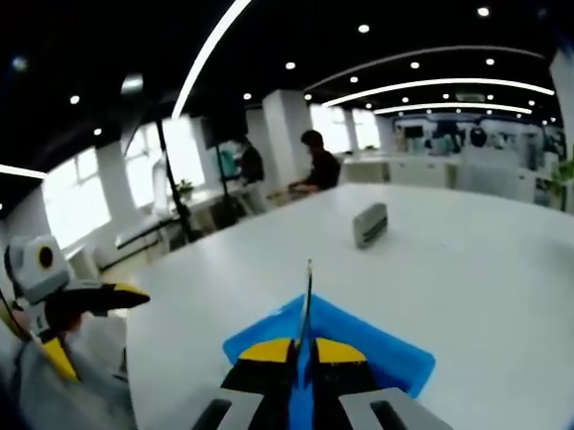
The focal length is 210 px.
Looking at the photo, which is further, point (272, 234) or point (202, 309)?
point (272, 234)

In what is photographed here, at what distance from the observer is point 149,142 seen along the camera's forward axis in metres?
3.27

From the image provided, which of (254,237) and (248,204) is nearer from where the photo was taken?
(254,237)

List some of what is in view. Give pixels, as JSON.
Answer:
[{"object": "tweezers", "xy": [307, 304]}]

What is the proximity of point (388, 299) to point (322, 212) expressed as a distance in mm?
487

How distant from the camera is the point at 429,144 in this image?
3.96 metres

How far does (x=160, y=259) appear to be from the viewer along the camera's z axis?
2.059 feet

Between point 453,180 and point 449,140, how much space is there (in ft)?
8.57

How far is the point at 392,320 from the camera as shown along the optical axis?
21.8cm

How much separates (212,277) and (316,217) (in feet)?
1.29

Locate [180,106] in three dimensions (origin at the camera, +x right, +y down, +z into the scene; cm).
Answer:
(-187.9, -195.0, 301.3)

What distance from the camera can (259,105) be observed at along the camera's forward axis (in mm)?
4239

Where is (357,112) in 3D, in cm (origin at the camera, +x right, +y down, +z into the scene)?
(188.6, -291.0, 513.0)

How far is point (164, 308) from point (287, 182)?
3901mm

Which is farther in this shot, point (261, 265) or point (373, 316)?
point (261, 265)

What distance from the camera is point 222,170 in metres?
1.81

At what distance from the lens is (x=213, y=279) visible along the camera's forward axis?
425 millimetres

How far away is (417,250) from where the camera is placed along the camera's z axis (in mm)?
359
